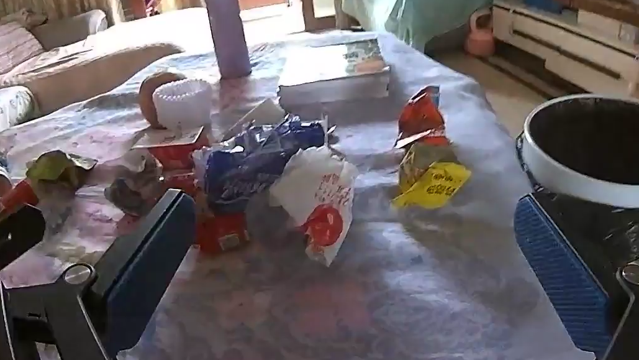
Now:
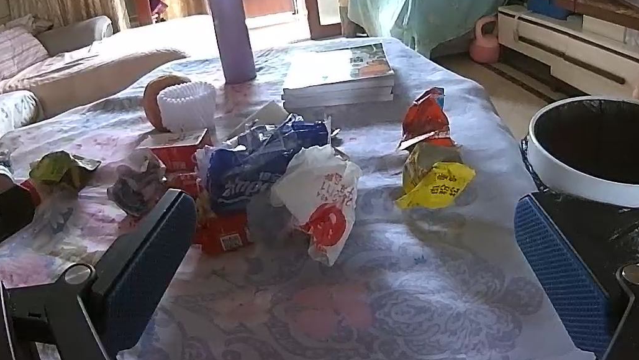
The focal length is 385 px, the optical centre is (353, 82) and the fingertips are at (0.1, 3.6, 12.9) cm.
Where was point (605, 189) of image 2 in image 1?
[599, 189]
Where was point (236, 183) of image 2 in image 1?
[235, 184]
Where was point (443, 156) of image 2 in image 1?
[439, 156]
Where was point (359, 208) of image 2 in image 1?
[356, 207]
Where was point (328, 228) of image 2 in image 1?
[325, 229]
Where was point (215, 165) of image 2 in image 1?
[213, 166]
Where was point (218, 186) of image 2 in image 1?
[216, 187]
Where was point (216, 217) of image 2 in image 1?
[214, 218]
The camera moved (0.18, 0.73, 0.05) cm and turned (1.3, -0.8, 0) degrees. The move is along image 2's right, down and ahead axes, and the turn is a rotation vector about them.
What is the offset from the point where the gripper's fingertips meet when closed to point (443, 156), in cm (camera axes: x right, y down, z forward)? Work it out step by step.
In image 1: (439, 156)
Lens distortion: small
Without the rotation = (439, 156) rotated by (-1.3, 0.8, 0) degrees = (445, 165)
Shift in y = 165 - 156 = 9 px, too small to triangulate
Depth ≈ 27.6 cm
Right of the camera ≈ 6.7 cm
Down from the camera ≈ 5.4 cm
From the fingertips = (right, down, depth) - fingertips = (6.7, 5.4, 27.6) - (0.1, 3.6, 12.9) = (6.6, 1.8, 14.7) cm
Between the fingers? no
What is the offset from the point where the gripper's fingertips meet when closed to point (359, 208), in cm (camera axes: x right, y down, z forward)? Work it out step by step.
In image 1: (356, 207)
Lens distortion: small
Without the rotation = (356, 207) rotated by (-1.3, 0.8, 0) degrees = (361, 217)
Shift in y = 217 - 208 = 9 px, too small to triangulate
Depth ≈ 29.1 cm
Right of the camera ≈ 0.5 cm
Down from the camera ≈ 9.9 cm
From the fingertips = (right, down, depth) - fingertips = (0.5, 9.9, 29.1) - (0.1, 3.6, 12.9) = (0.4, 6.3, 16.2) cm
Between the fingers? no
